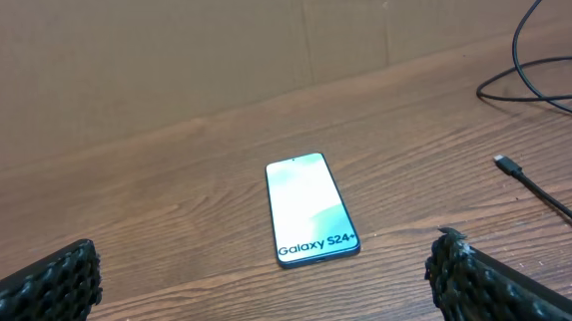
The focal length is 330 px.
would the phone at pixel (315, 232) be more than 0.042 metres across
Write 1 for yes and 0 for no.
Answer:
1
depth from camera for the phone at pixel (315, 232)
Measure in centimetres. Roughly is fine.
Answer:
31
